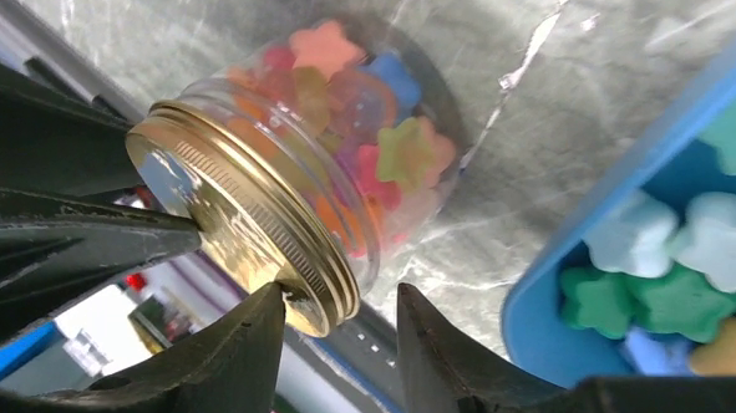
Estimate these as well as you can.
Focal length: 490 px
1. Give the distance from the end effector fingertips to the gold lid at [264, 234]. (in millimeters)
38 mm
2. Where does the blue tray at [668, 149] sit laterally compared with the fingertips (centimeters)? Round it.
right by 5 cm
